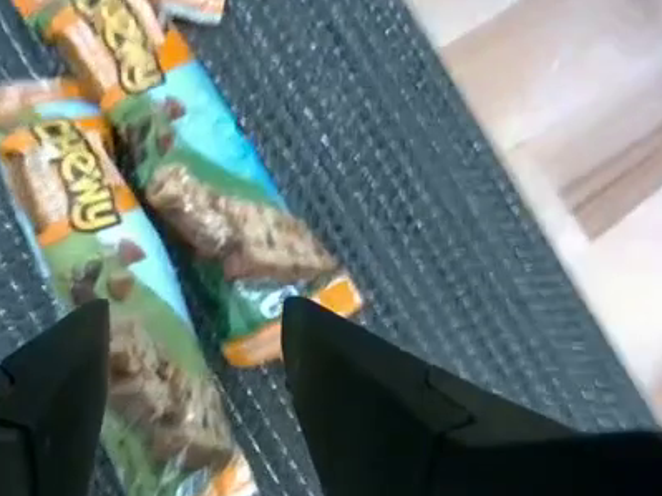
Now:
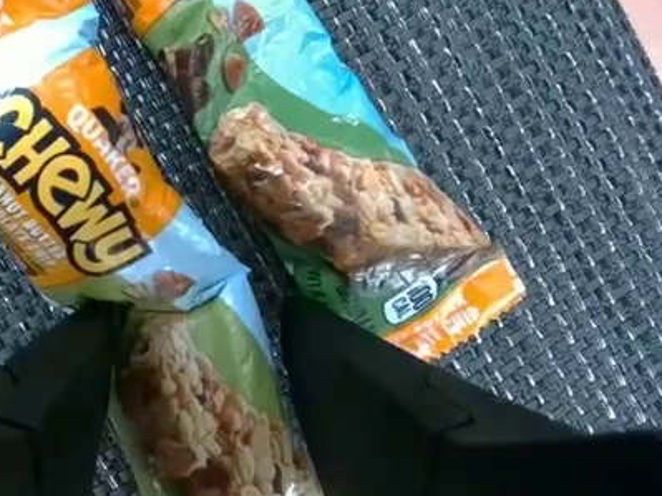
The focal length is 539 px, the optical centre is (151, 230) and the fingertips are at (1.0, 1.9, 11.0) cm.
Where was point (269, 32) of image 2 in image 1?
[190, 116]
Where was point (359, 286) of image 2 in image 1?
[243, 290]
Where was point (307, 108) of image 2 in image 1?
[215, 167]
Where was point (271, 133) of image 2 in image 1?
[188, 182]
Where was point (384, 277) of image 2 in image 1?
[259, 285]
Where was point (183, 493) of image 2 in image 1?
[149, 433]
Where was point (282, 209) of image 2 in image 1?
[193, 234]
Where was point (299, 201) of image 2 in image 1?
[203, 229]
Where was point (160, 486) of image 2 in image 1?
[130, 431]
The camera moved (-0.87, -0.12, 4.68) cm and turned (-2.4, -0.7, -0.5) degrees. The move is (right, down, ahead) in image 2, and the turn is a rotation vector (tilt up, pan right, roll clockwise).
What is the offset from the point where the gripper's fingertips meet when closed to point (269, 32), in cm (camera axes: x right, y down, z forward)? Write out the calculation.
Same point in image 1: (190, 116)
Lens distortion: small
Corrected for the turn = (190, 116) rotated by (2.4, 0.7, 0.5) degrees = (198, 92)
Disparity in x = 198 − 269 = -71 px
Pixels from centre = 198 − 151 = 47 px
Depth = (focal length × move right − pixels from centre × move ahead) / disparity = (539 × (-0.87) − 47 × 4.68) / (-71) = (-468.93 − 219.96) / (-71) = -688.89 / (-71) = 9.7 cm
Right of the camera = (x − centre x) × depth / focal length = (269 − 151) × 9.7 / 539 = 2.1 cm
Down from the camera = (y − centre y) × depth / focal length = (32 − 230) × 9.7 / 539 = -3.6 cm
From the fingertips = (right, down, depth) − fingertips = (2.1, -3.6, 9.7) − (1.0, 1.9, 11.0) = (1.1, -5.5, -1.3) cm
Is that point where the fingertips would close? no
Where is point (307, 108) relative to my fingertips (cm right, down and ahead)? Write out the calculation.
Same point in image 1: (215, 167)
Lens distortion: small
Corrected for the turn = (215, 167) rotated by (2.4, 0.7, 0.5) degrees = (223, 144)
Disparity in x = 223 − 307 = -84 px
Pixels from centre = 223 − 151 = 72 px
Depth = (focal length × move right − pixels from centre × move ahead) / disparity = (539 × (-0.87) − 72 × 4.68) / (-84) = (-468.93 − 336.96) / (-84) = -805.89 / (-84) = 9.6 cm
Right of the camera = (x − centre x) × depth / focal length = (307 − 151) × 9.6 / 539 = 2.8 cm
Down from the camera = (y − centre y) × depth / focal length = (108 − 230) × 9.6 / 539 = -2.2 cm
From the fingertips = (right, down, depth) − fingertips = (2.8, -2.2, 9.6) − (1.0, 1.9, 11.0) = (1.8, -4.1, -1.4) cm
Is that point where the fingertips would close? no
